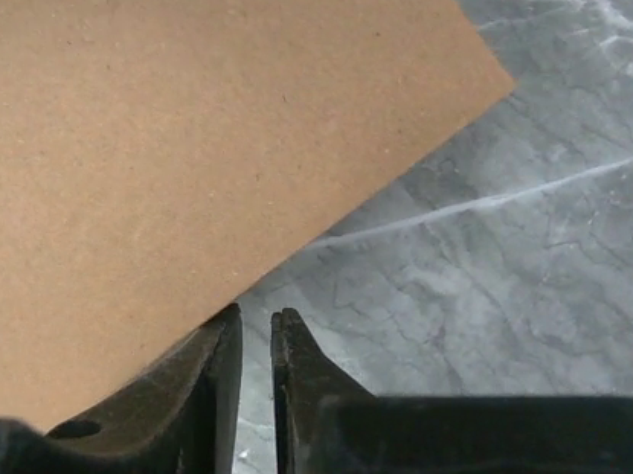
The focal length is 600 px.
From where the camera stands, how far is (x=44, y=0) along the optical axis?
0.110 metres

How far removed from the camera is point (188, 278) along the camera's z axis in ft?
0.397

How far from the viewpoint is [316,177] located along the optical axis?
113mm

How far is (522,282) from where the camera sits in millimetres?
175

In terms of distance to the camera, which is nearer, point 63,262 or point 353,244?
point 63,262

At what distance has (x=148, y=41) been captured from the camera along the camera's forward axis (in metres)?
0.110

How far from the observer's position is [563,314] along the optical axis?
0.177 metres

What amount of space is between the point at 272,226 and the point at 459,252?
0.249 ft

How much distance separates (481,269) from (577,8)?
7.2 centimetres

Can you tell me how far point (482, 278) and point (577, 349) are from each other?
0.036m

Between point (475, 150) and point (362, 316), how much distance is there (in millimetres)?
57

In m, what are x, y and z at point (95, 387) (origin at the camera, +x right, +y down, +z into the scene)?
(-0.049, 0.034, 0.130)

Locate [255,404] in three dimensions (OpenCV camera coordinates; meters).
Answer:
(-0.020, 0.053, 0.190)

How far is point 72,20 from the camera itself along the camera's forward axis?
0.361ft

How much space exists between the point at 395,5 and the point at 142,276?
2.83 inches

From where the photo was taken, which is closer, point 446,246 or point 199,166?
point 199,166

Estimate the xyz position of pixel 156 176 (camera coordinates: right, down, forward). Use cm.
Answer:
(-3.1, -1.2, 11.5)

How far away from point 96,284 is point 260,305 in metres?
0.065

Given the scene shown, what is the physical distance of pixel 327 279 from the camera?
17.7cm

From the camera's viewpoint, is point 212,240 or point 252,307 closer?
point 212,240

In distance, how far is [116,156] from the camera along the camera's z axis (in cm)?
11.5
